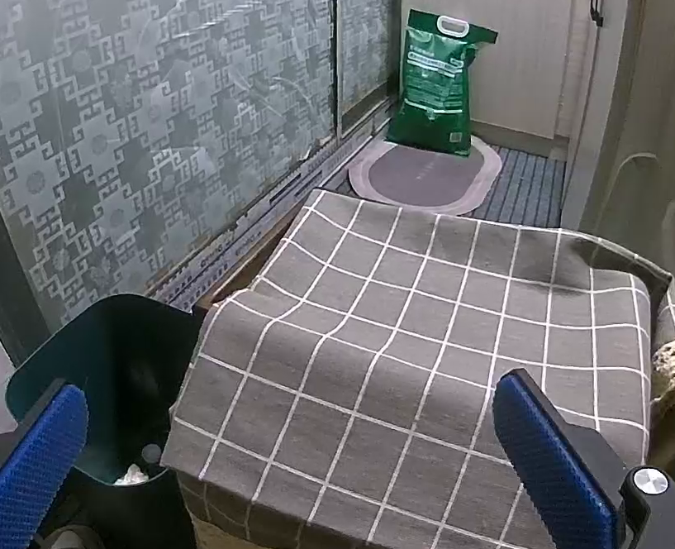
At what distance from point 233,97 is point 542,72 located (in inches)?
39.47

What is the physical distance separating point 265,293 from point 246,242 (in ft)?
2.279

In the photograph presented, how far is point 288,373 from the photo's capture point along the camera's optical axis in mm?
279

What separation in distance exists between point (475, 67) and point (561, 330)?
134.4 cm

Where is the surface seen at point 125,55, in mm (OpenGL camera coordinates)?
(-279, 290, -590)

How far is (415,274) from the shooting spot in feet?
1.196

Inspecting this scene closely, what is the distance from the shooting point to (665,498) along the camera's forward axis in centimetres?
6.6

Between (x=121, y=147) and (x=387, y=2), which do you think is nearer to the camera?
(x=121, y=147)

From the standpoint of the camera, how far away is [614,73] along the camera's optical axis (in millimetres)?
579

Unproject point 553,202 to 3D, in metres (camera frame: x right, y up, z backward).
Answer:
(0.604, 0.189, -1.310)

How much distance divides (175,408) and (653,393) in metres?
0.312

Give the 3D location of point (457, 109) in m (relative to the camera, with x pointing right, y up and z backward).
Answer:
(0.365, 0.483, -1.430)

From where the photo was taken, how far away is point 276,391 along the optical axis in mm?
277

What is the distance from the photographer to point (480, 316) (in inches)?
13.08

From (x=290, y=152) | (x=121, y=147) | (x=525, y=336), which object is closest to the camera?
(x=525, y=336)

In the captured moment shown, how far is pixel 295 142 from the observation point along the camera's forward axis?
110.4 centimetres

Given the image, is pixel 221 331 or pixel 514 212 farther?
pixel 514 212

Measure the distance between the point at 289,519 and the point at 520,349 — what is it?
0.564ft

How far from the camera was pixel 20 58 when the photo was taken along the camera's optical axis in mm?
444

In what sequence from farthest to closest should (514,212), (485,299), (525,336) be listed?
(514,212) → (485,299) → (525,336)

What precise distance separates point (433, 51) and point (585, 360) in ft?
4.354

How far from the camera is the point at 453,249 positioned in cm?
37.9

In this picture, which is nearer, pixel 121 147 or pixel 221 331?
pixel 221 331
